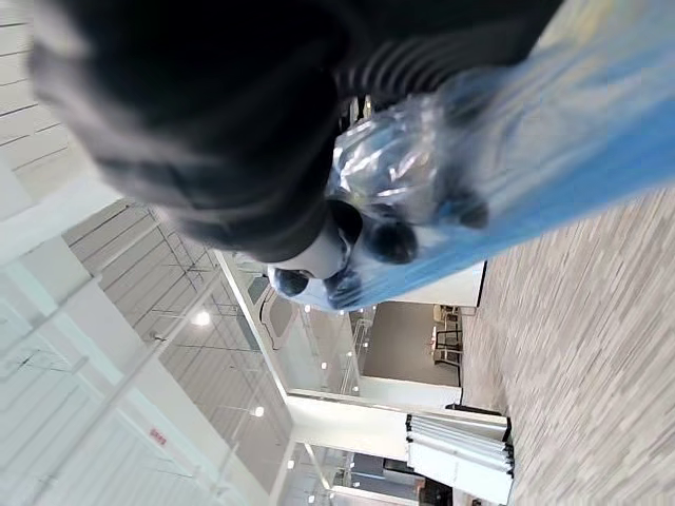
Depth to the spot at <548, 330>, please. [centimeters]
208.8 centimeters
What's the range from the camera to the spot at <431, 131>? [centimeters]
8.5 centimeters
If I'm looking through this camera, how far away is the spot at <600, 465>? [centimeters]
141.6 centimeters
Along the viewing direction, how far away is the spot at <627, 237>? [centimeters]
136.5 centimeters
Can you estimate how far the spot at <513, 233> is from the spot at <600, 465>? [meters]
1.963 meters
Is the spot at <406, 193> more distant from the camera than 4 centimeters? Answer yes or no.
yes
